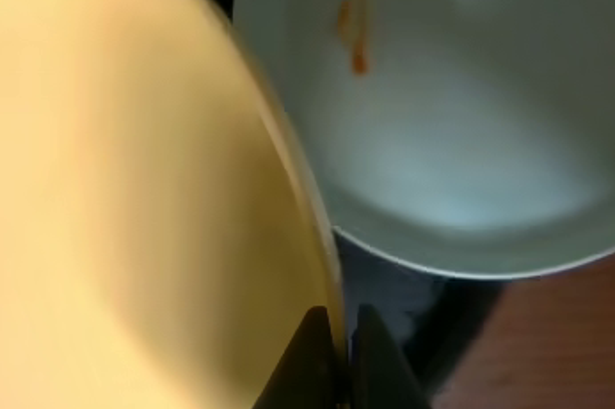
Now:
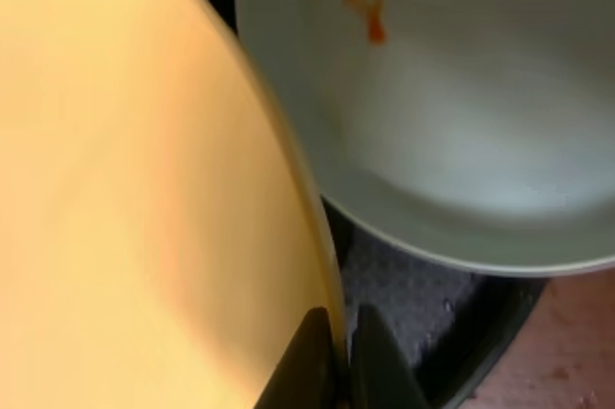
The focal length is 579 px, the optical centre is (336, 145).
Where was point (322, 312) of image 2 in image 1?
on the gripper
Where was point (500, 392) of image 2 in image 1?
[454, 396]
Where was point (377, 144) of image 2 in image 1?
[355, 163]
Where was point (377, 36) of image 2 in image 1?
[360, 67]
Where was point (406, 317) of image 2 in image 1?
hidden
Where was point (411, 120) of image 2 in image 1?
[386, 143]
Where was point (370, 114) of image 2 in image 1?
[349, 136]
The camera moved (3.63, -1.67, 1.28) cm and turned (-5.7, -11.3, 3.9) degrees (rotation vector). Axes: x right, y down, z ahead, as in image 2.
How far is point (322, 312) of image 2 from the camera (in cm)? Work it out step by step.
Same point in image 1: it moves with the camera, so can't triangulate
Depth: about 8.9 cm
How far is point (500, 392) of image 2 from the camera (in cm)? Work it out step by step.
Same point in image 1: (454, 396)
Lens distortion: small
Without the rotation = (454, 396) rotated by (5.7, 11.3, -3.9) degrees = (588, 331)
Disparity in x = 588 - 500 = 88 px
Pixels from centre = 588 - 336 = 252 px
Depth = (focal length * move right - pixels from centre * move ahead) / disparity = (579 * 3.63 - 252 * 1.28) / 88 = (2101.77 - 322.56) / 88 = 1779.21 / 88 = 20.2 cm
